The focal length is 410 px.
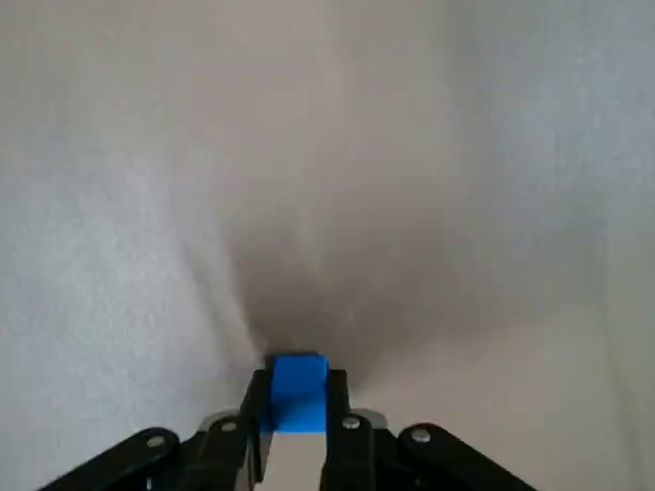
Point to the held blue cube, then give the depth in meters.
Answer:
(299, 390), 0.135 meters

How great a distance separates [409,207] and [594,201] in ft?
0.22

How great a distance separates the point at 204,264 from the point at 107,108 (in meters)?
0.06

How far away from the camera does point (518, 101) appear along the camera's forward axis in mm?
137

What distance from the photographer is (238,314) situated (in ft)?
0.50

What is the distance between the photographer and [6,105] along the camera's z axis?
5.16 inches

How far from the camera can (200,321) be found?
152 millimetres

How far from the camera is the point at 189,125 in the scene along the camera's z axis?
135 mm

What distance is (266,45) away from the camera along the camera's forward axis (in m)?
0.13

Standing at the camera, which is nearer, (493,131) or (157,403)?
(493,131)

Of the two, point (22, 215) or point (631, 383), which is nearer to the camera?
point (22, 215)

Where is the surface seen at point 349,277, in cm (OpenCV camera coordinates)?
(0.8, 1.2, 15.0)

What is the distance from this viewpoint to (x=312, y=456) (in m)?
0.17

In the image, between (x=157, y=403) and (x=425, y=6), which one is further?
(x=157, y=403)

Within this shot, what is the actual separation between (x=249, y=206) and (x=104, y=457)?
8.3cm

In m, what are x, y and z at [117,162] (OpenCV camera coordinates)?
(-0.071, -0.028, 0.137)

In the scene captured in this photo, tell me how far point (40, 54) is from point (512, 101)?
0.15 metres

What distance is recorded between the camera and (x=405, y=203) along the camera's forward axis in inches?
5.68
